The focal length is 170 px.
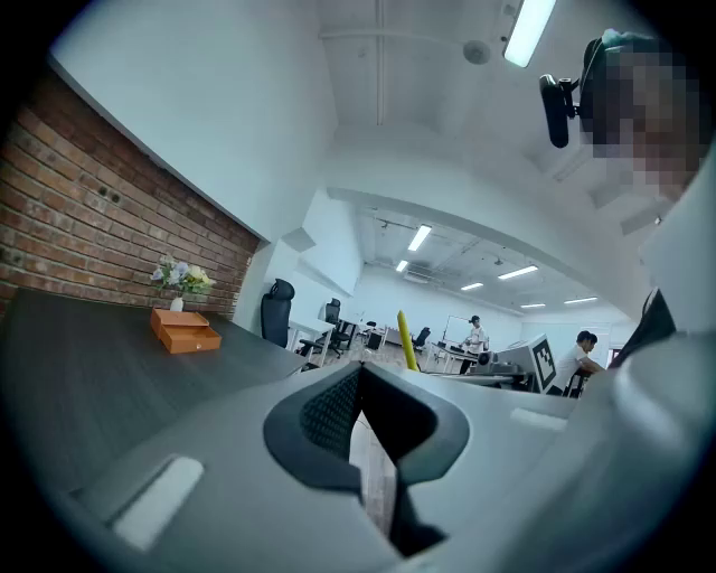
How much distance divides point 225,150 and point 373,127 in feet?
5.610

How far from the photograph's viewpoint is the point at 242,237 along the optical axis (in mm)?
1110

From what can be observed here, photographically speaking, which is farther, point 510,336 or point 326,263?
point 510,336

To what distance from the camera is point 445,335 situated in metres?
4.542

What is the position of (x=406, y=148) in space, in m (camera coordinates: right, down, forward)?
(0.496, -1.411, 1.462)

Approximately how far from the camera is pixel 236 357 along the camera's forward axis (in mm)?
609

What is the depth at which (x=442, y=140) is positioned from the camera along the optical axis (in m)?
1.447

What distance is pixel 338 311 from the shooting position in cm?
387.1

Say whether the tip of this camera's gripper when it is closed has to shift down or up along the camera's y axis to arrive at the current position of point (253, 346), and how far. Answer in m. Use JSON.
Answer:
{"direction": "down", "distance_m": 0.290}

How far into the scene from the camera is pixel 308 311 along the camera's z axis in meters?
2.961

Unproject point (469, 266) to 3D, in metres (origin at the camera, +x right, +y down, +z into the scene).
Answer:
(3.021, -0.441, 4.163)

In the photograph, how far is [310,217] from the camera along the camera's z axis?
139.1 centimetres

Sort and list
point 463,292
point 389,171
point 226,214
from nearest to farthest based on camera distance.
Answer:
point 226,214, point 389,171, point 463,292

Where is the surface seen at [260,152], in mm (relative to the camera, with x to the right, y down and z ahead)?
(-635, -836, 833)

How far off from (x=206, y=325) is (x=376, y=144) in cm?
208.8

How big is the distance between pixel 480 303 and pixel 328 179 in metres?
5.314

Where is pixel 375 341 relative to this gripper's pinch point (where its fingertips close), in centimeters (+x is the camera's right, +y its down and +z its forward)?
(46.9, 169.2, 472.2)

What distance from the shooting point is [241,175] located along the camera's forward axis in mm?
780

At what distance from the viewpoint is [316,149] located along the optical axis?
138.0cm

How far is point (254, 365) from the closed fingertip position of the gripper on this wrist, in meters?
0.745

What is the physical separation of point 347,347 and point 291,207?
365.8cm

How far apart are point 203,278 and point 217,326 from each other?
1.026 ft

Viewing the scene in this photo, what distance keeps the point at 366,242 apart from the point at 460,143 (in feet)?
11.457

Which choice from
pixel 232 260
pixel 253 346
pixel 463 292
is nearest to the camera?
pixel 253 346

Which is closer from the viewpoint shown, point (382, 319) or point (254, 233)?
point (254, 233)

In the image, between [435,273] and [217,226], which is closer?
[217,226]

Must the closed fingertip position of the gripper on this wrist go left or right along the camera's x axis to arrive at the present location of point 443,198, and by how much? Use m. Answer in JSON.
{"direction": "right", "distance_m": 0.750}
